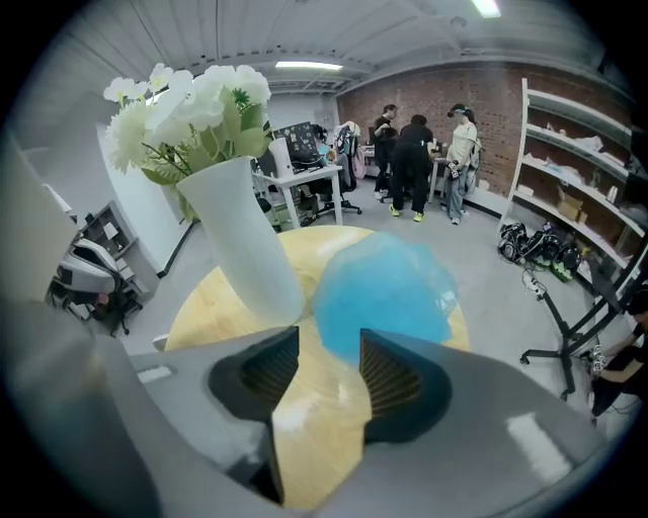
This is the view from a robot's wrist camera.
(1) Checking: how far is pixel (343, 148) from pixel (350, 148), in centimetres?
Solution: ~8.3 centimetres.
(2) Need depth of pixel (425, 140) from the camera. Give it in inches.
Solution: ~46.9 inches.
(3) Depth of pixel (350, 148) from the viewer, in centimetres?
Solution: ~157.4 centimetres.
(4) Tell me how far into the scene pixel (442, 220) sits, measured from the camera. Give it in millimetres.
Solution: ~1760 millimetres.
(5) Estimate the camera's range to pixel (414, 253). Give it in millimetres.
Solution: ~160 millimetres.
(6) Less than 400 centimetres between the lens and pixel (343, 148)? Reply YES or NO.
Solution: YES.
